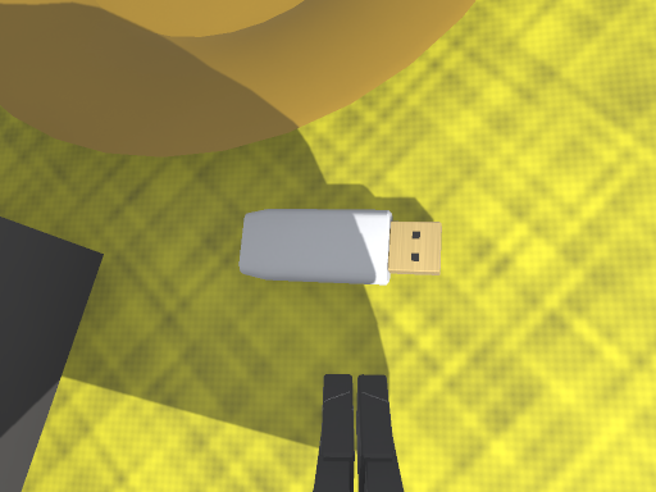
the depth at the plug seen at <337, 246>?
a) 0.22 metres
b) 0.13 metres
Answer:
b
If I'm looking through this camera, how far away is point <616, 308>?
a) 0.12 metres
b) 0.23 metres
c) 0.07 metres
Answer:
a
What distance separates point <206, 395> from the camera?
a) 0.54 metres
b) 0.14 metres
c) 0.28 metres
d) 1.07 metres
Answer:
b
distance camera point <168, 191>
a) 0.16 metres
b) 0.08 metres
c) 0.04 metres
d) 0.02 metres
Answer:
a
